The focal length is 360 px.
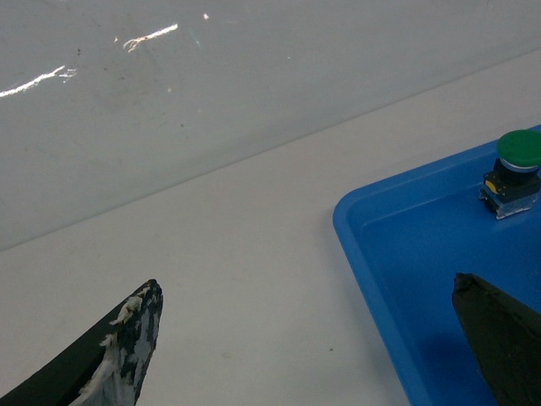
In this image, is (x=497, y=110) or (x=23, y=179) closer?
(x=497, y=110)

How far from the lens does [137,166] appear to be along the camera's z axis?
48.6 centimetres

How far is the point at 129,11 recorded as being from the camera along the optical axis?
39.5 cm

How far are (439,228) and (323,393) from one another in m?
0.179

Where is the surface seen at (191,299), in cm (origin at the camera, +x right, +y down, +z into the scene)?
(-8.0, 9.8, 36.0)

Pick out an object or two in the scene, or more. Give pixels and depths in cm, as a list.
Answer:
- desk [235, 256]: 37.9 cm

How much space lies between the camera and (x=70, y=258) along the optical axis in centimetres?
45.1

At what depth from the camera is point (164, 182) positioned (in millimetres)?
502

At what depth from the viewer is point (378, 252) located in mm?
328

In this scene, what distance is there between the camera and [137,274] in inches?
15.85

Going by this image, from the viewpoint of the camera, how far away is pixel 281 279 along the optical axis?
1.130 feet

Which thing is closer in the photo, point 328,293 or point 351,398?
point 351,398

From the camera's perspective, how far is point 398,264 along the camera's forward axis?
0.316m

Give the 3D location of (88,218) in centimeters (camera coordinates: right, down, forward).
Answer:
(-25.9, 2.2, 50.9)

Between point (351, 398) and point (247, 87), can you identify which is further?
point (247, 87)

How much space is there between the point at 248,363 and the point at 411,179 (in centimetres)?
22.4

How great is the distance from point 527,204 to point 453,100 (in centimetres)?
19.3

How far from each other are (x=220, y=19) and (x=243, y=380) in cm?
38.1
